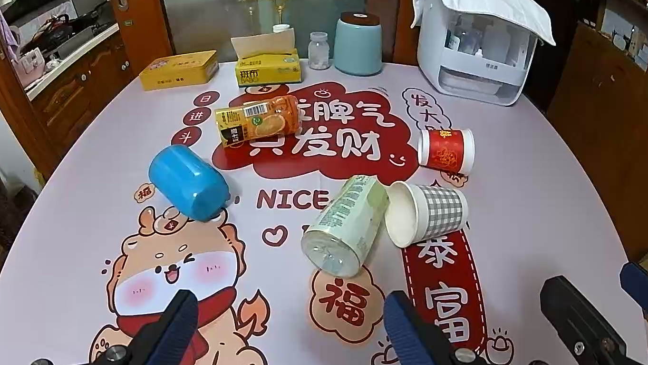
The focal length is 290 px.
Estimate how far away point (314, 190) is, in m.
0.382
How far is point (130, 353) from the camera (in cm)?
7.2
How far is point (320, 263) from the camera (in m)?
0.303
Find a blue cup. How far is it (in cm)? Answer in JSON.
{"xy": [198, 191], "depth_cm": 32.3}
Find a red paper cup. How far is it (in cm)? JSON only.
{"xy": [446, 150], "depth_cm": 35.4}
